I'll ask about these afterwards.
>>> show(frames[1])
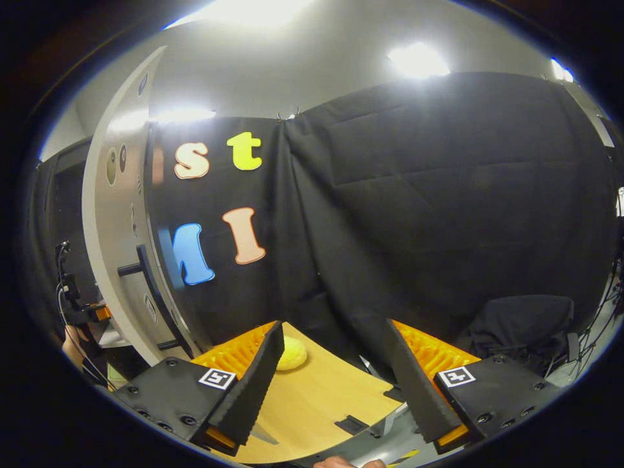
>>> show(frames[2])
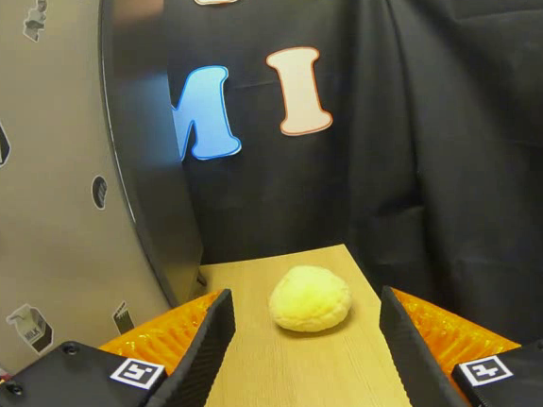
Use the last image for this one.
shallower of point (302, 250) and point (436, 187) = point (436, 187)
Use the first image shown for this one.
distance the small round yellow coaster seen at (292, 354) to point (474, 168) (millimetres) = 1017
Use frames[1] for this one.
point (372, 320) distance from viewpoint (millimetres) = 882
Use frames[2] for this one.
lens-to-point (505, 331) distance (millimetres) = 557
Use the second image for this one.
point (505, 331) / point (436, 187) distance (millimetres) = 511
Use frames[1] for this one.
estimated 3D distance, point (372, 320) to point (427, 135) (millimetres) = 972
